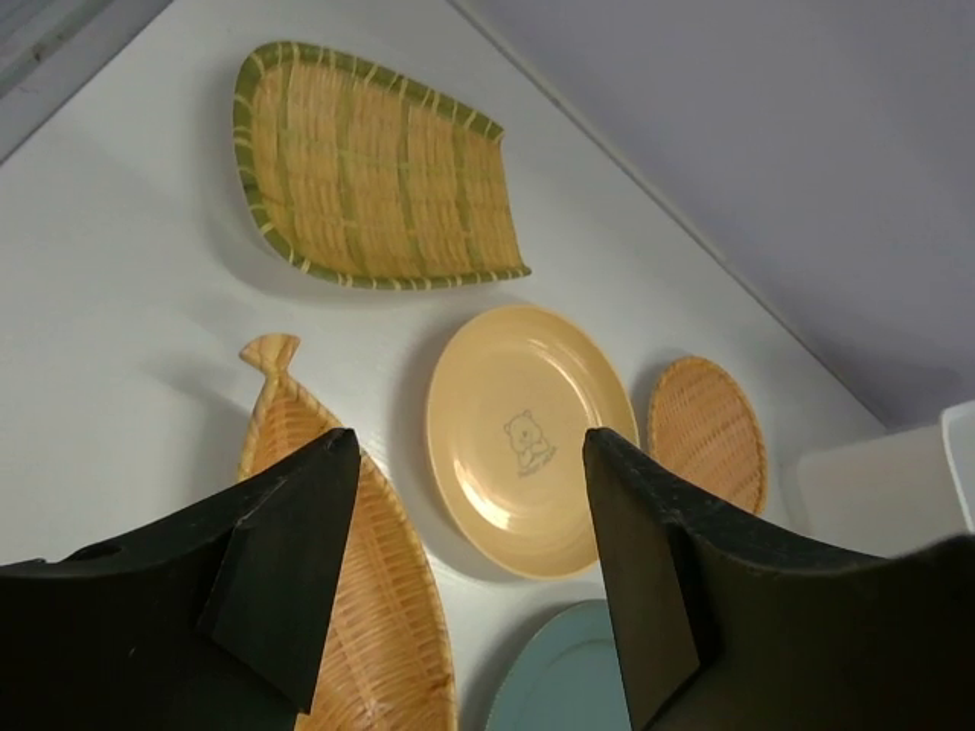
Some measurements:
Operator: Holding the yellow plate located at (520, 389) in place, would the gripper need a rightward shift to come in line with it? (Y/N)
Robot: Y.
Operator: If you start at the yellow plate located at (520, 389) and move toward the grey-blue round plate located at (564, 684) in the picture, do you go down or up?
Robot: down
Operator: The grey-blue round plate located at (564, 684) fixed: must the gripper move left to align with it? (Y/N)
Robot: N.
